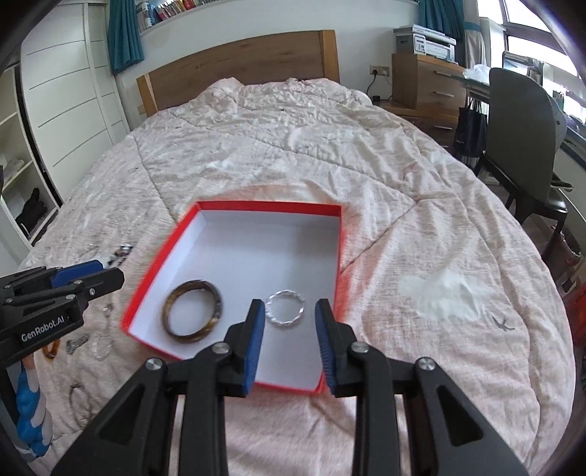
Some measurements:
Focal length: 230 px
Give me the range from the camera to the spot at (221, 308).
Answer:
218 mm
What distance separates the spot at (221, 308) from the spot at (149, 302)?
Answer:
91 mm
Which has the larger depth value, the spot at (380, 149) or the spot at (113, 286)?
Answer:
The spot at (380, 149)
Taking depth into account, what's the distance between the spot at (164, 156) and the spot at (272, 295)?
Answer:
650 mm
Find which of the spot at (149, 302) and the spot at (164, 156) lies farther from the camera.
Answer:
The spot at (164, 156)
